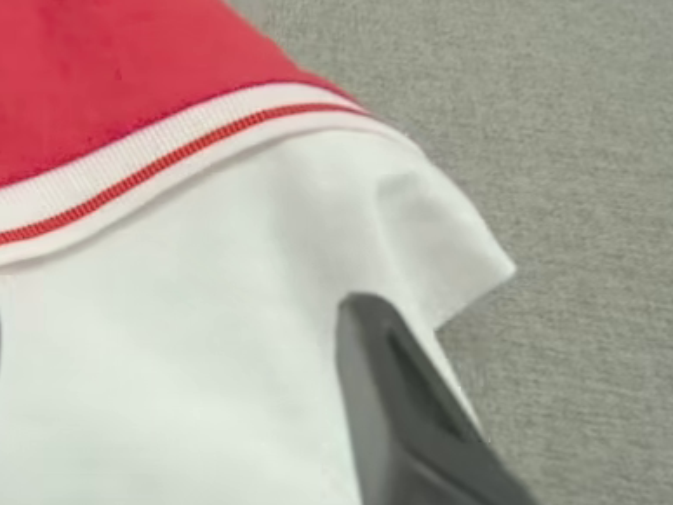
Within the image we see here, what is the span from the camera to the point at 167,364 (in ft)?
0.510

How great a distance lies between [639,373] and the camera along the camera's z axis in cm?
19.0

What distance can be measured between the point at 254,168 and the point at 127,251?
2.9cm

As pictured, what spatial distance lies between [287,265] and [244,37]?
5.5 centimetres

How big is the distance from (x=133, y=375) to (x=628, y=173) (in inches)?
5.65

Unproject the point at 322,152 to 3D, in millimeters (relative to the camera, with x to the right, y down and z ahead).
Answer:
(-3, -18, 160)

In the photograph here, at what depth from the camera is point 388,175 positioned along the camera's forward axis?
16.1cm

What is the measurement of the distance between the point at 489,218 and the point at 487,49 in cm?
7.6

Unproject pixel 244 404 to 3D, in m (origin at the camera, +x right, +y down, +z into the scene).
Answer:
(-0.017, 0.027, 0.156)

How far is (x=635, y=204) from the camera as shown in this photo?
0.745 ft

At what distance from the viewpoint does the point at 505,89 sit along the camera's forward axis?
0.251m

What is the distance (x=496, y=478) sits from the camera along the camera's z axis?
0.270 feet

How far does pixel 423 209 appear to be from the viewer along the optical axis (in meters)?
0.162

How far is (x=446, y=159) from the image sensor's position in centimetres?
22.3

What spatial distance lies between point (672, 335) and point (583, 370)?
0.025m

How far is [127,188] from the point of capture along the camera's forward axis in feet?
0.527

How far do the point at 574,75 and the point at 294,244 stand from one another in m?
0.137

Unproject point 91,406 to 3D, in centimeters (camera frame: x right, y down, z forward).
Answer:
(-4.3, 2.7, 14.7)
